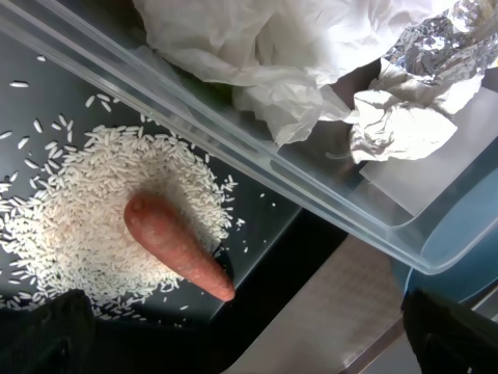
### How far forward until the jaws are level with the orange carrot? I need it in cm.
8.7 cm.

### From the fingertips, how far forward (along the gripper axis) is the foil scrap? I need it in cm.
9.2 cm.

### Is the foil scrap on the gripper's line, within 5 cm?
No.

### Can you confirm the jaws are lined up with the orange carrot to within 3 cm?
No.

